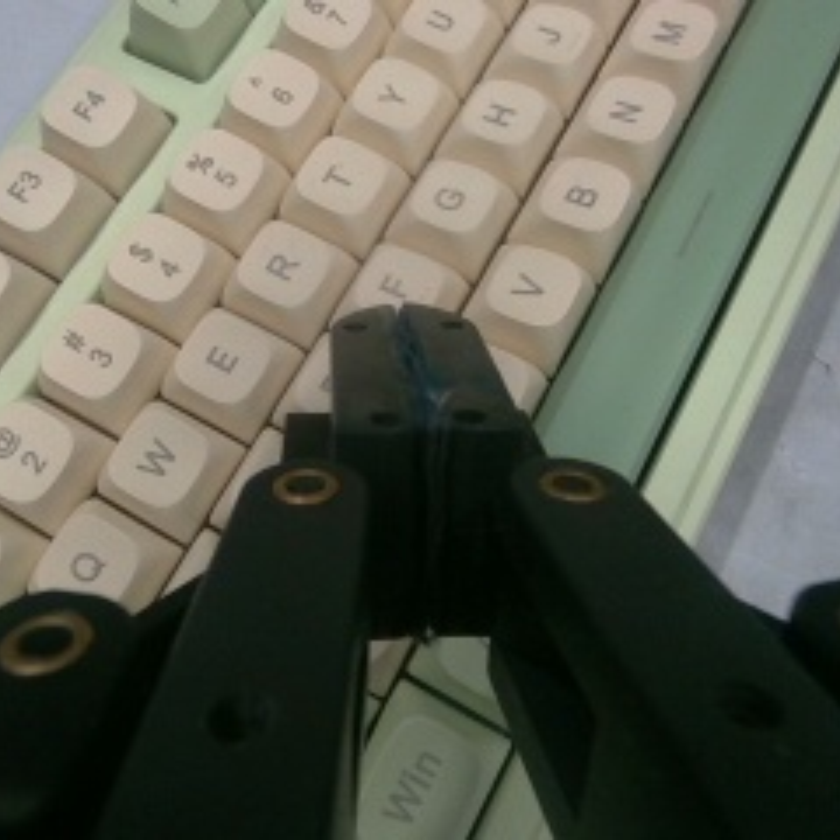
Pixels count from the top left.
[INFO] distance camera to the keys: 0.12 m
